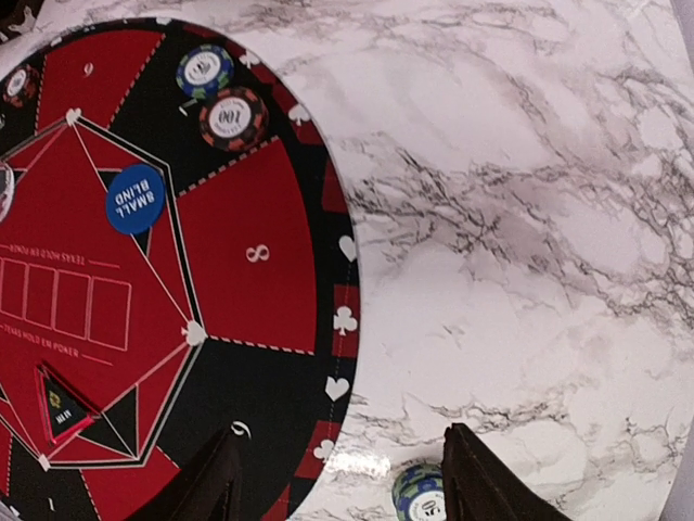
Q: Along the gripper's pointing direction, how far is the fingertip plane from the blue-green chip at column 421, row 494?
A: 43 millimetres
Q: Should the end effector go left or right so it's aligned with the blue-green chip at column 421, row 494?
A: right
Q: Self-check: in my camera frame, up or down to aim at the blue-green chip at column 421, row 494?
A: down
